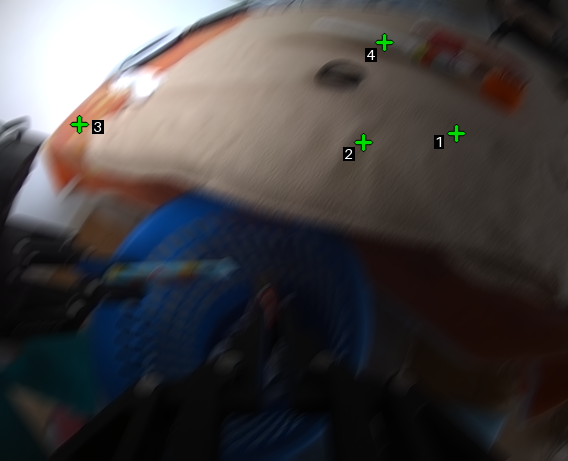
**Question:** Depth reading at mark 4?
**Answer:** 21.5 centimeters

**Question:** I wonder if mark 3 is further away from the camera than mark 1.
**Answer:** Yes

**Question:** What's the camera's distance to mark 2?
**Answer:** 15.6 centimeters

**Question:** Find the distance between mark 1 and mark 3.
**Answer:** 64.6 centimeters

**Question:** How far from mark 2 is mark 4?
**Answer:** 17.6 centimeters

